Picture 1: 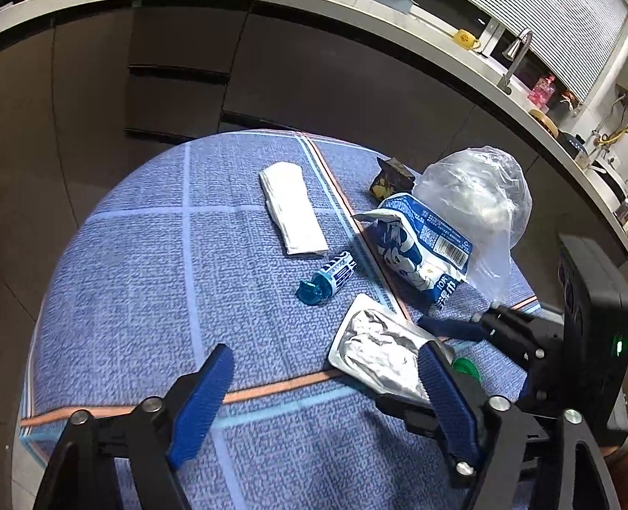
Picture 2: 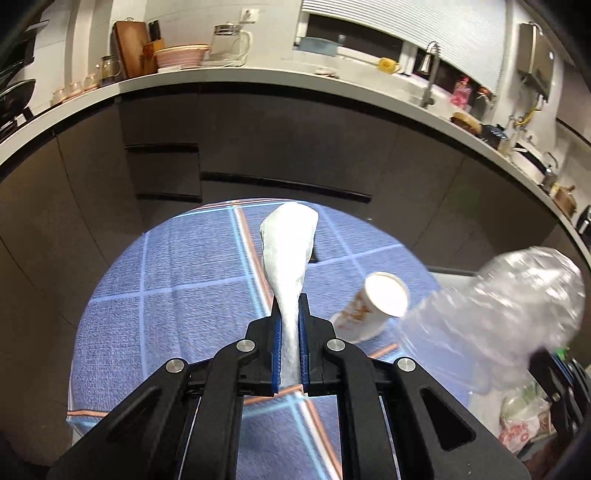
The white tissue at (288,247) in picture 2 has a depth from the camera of 5 inches.
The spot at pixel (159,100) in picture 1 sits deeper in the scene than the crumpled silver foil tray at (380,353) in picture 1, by 20 inches.
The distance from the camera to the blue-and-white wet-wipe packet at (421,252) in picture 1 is 9 inches.
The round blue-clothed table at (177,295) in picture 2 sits 10 inches from the camera.
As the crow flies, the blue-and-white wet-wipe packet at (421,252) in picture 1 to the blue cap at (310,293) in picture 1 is 4 inches.
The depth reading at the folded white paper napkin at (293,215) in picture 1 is 10 inches.
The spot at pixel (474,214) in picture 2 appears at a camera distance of 33 inches.
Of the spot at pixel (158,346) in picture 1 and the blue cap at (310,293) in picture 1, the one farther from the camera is the blue cap at (310,293) in picture 1.
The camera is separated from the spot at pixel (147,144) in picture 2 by 27 inches.
